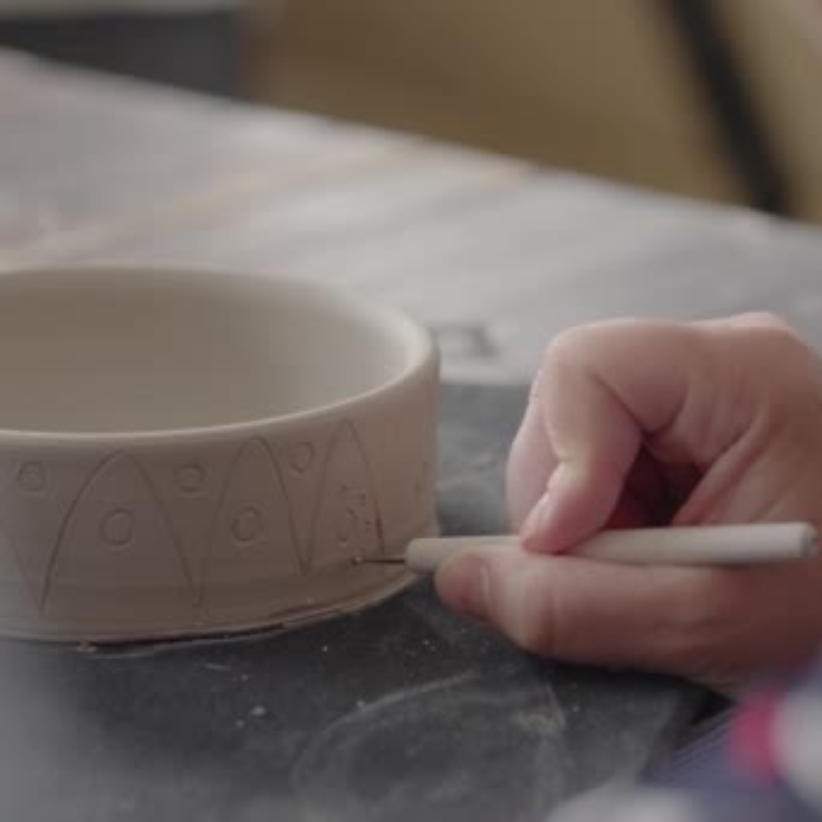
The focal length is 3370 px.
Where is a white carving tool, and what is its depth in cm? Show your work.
Position in the image: (645, 546)
Endpoints: (361, 561), (813, 541)
Size in pixels = sqrt((813 - 361)^2 + (561 - 541)^2) = 452 px
Real size ≈ 10.6 cm
Depth = focal length * real size / size in pixels = 3370 * 10.6 / 452 = 79.0 cm
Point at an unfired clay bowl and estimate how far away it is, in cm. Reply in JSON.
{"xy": [123, 448], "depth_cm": 81.2}
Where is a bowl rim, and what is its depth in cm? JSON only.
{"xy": [152, 436], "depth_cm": 81.3}
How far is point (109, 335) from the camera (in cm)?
92.4
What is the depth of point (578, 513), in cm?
81.1
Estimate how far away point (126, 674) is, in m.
0.809
